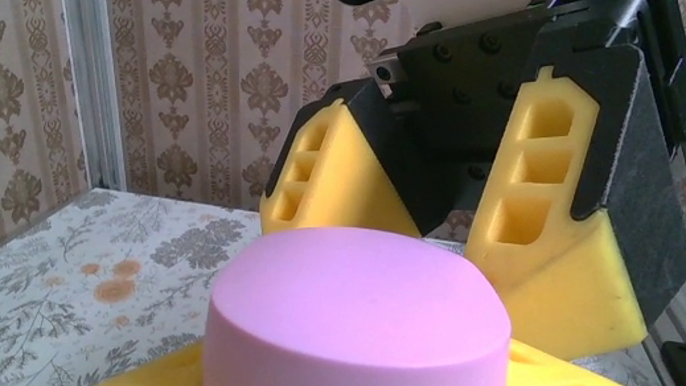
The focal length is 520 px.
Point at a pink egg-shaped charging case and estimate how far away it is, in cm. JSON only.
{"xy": [356, 352], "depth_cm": 5.1}
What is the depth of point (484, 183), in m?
0.177
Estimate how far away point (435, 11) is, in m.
0.159
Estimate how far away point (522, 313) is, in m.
0.095
